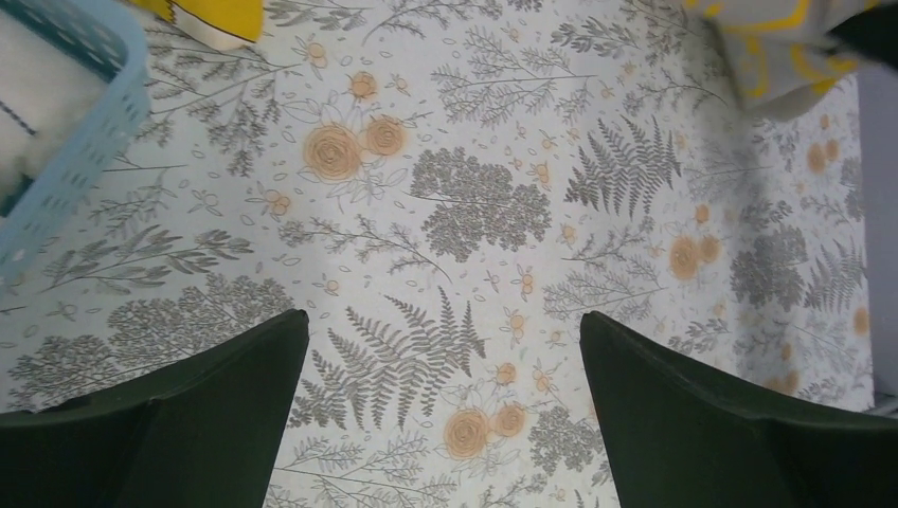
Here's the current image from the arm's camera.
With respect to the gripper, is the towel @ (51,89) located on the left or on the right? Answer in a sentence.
Pretty sure it's left.

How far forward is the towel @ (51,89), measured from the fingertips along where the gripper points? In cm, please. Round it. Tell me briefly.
Approx. 11 cm.

